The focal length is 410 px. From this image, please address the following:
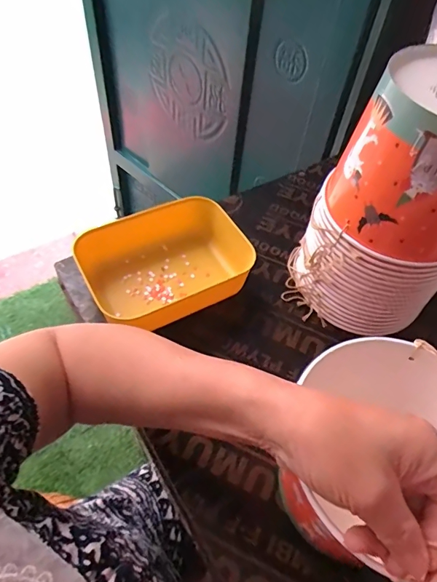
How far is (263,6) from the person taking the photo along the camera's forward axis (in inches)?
26.71

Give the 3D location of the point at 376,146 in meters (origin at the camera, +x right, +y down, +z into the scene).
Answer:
(0.135, -0.124, 0.353)

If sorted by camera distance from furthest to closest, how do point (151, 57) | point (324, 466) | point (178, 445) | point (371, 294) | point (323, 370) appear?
point (151, 57) > point (371, 294) > point (178, 445) > point (323, 370) > point (324, 466)

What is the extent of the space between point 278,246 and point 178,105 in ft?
1.88

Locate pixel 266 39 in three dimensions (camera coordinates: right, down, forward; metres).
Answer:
(0.082, -0.434, 0.709)

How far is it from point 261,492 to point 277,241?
1.083 feet

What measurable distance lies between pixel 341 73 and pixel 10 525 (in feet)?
2.25

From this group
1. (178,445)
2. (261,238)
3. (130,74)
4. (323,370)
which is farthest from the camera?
(130,74)

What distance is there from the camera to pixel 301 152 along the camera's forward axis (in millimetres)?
766

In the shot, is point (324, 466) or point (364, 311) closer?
point (324, 466)

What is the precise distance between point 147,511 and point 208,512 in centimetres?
24.3

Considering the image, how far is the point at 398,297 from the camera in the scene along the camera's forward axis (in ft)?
1.48

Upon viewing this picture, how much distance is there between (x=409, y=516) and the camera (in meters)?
0.22

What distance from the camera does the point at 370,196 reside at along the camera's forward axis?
14.64 inches

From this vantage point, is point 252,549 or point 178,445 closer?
point 252,549

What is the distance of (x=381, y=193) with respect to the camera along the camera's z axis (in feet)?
1.19

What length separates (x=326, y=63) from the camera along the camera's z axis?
0.66 meters

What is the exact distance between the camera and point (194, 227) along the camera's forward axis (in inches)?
21.65

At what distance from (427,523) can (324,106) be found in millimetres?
652

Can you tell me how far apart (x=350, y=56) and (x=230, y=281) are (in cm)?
40.1

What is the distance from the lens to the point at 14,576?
20.8cm

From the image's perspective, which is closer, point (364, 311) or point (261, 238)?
point (364, 311)

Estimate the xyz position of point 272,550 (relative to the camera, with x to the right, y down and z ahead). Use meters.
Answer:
(0.047, 0.226, 0.358)
